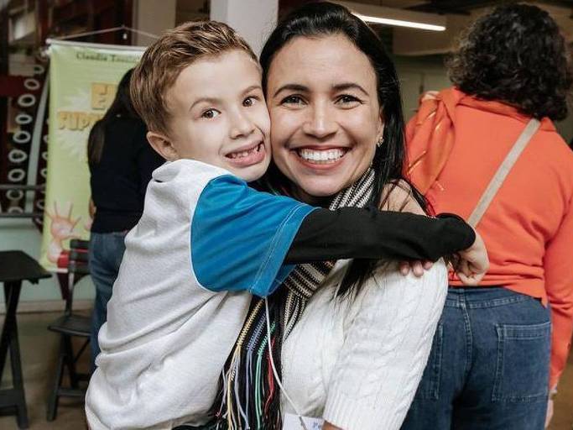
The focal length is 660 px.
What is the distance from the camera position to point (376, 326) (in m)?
0.86

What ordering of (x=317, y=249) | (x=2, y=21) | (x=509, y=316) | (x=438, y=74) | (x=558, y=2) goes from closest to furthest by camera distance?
(x=317, y=249)
(x=509, y=316)
(x=2, y=21)
(x=558, y=2)
(x=438, y=74)

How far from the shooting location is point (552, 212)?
1.69 m

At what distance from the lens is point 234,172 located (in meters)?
1.00

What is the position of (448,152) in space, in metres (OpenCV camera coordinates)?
(0.41, -0.16, 1.68)

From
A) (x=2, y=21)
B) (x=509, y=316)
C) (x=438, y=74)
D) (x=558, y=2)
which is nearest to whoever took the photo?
(x=509, y=316)

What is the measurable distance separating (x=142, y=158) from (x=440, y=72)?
8239 mm

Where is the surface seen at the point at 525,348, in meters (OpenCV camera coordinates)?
(0.56, 0.31, 1.57)

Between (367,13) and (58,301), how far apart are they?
15.0 feet

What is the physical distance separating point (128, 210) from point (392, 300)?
247 cm

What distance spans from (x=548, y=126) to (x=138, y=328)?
1268mm

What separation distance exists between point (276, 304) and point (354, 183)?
0.23 meters

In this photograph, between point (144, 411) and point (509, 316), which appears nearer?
point (144, 411)

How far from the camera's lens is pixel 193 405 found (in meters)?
0.92

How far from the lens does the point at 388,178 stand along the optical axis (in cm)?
105

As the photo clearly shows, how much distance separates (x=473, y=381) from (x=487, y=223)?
39 cm

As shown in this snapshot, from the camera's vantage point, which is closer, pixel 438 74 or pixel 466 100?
pixel 466 100

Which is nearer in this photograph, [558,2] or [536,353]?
[536,353]

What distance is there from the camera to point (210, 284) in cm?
86

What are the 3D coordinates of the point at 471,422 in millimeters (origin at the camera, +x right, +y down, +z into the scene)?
(443, 494, 1586)

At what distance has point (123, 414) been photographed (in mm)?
948

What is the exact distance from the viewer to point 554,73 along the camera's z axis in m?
1.78

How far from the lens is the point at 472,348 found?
153 cm
